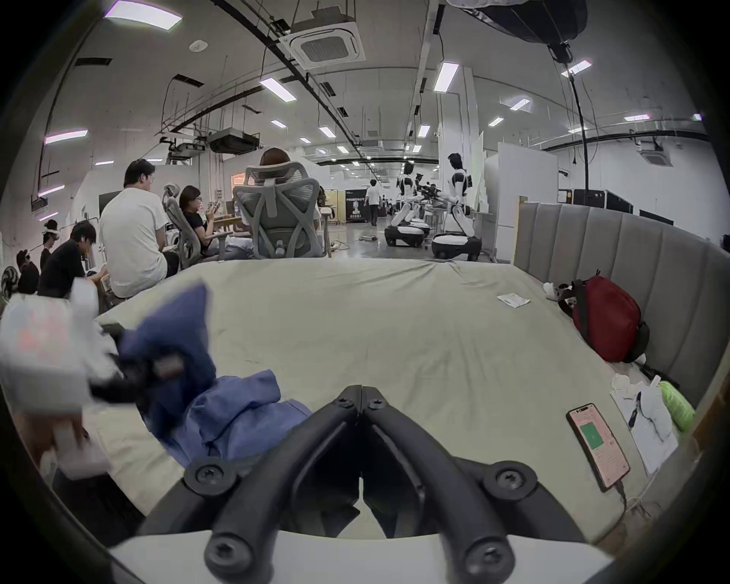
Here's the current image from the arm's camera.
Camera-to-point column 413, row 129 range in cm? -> 582 centimetres
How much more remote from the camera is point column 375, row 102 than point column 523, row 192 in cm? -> 283 centimetres
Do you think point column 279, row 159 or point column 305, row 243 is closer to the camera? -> point column 279, row 159
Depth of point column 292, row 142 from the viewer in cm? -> 609 centimetres
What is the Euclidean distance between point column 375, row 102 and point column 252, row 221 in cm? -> 687 centimetres
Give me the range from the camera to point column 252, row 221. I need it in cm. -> 119 centimetres
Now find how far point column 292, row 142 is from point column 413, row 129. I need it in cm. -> 418 centimetres
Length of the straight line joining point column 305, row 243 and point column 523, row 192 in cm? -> 294 centimetres
